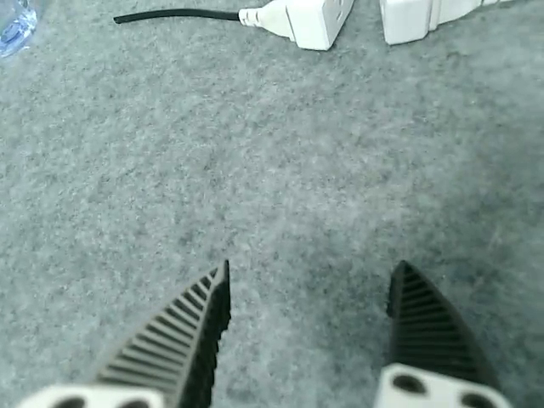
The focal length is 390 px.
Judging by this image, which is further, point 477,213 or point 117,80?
point 117,80

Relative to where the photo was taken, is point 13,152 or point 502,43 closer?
point 502,43

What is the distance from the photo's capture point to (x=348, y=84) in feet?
0.550

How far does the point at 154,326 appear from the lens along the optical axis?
0.094m

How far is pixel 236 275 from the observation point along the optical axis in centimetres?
15.6

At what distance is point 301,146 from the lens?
0.165 m

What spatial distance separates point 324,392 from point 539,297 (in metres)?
0.080

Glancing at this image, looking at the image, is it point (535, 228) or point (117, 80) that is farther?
point (117, 80)

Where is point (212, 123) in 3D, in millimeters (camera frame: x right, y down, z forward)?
(-24, -38, 183)

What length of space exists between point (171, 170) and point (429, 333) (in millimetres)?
132

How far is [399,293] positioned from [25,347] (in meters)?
0.167

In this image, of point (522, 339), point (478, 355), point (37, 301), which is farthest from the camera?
point (37, 301)

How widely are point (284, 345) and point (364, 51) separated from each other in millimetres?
128

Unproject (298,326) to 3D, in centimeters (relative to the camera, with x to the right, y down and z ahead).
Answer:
(1.3, 4.6, 14.5)

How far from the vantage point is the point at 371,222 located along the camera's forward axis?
14.8 cm

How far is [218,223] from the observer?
165mm

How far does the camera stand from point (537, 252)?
13.2 cm

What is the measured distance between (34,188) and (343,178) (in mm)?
160

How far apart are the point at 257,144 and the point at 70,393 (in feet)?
0.401

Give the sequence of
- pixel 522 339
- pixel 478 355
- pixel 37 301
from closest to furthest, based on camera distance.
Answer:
pixel 478 355 < pixel 522 339 < pixel 37 301

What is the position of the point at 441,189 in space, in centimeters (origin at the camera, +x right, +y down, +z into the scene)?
(6.7, -0.6, 14.5)

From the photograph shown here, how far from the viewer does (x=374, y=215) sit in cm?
14.8

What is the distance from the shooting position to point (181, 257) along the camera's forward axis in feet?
0.545
